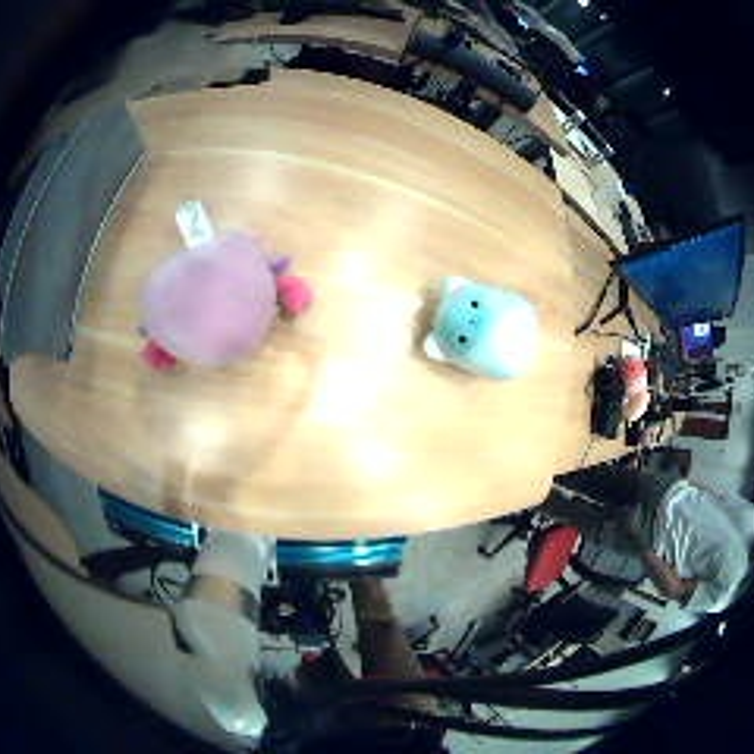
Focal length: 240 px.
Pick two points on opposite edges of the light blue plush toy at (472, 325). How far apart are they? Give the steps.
Real span ≈ 11.4 cm
Edges: (434, 314), (533, 344)
Span in pixels = √((533 - 434)² + (344 - 314)²) = 103 px
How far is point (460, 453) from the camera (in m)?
0.302
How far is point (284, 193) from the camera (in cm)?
23.8
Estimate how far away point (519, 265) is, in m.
0.360
